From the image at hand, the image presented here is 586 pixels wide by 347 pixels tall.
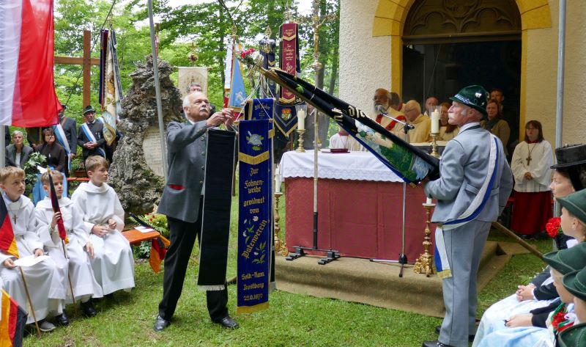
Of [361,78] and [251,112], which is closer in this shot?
[251,112]

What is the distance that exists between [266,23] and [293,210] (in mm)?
12972

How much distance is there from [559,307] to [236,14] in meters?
16.8

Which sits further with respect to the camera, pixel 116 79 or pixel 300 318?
pixel 116 79

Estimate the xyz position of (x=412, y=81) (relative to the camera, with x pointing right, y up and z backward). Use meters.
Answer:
(2.31, 1.78, -11.26)

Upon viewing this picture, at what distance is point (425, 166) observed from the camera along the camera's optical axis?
179 inches

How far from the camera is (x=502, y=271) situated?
6.88m

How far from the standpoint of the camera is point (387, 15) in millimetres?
9852

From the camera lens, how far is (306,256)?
642cm

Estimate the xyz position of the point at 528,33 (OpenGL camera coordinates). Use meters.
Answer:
(3.67, 2.18, -9.04)

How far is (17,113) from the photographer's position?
4.88 meters

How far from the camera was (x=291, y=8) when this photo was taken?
60.3 ft

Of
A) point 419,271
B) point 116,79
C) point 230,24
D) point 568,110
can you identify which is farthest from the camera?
point 230,24

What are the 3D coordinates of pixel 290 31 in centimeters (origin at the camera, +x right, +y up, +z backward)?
(-4, 244, -1003)

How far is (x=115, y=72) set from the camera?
1098 cm

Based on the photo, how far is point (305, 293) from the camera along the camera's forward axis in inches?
235

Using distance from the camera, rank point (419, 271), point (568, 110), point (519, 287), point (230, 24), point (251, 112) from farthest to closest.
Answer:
point (230, 24), point (568, 110), point (419, 271), point (251, 112), point (519, 287)

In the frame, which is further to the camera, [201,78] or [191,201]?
[201,78]

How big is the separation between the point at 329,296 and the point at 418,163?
1964mm

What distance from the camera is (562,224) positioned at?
284cm

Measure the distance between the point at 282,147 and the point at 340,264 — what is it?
730cm

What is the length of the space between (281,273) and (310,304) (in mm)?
652

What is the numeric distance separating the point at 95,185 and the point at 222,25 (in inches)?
490
